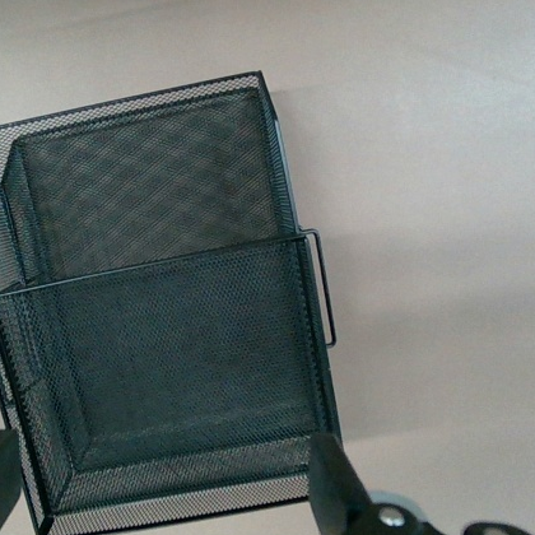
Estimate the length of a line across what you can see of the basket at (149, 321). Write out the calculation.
True size ≈ 38.0 cm
Edges: (109, 103), (196, 517)
Size in pixels = √((196 - 109)² + (517 - 103)²) = 423 px
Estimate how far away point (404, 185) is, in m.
0.483
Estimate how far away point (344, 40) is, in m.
0.467
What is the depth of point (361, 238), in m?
0.491
